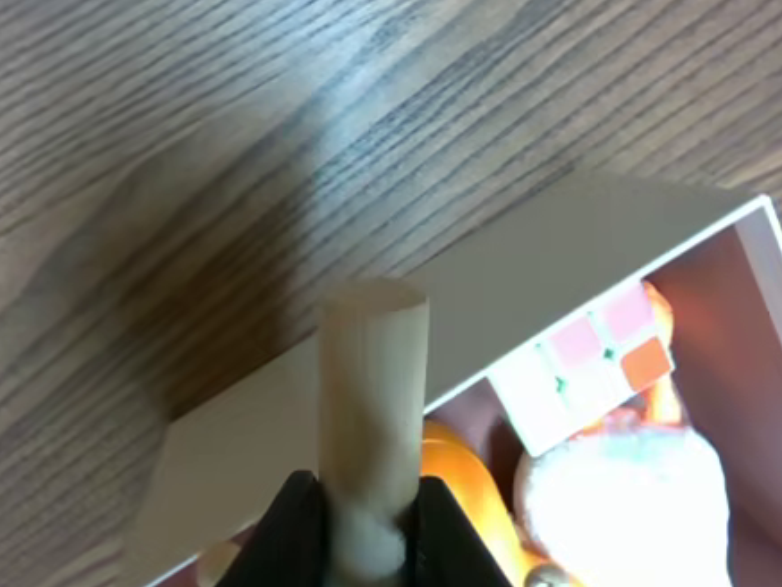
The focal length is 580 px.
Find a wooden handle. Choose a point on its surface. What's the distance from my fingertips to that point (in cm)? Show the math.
Where the fingertips would meet: pixel (366, 497), depth ≈ 9.5 cm
Wooden handle: pixel (374, 310), depth ≈ 7.8 cm
Ahead = object depth - fingertip depth = 7.8 - 9.5 = -1.7 cm
Right of the fingertips ≈ 0.1 cm
Down from the fingertips ≈ -3.1 cm
Total distance = √(ahead² + right² + down²) = √((-1.7)² + 0.1² + (-3.1)²) = 3.5 cm
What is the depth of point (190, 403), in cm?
23.0
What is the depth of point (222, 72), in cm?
20.0
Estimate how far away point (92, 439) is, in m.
0.23
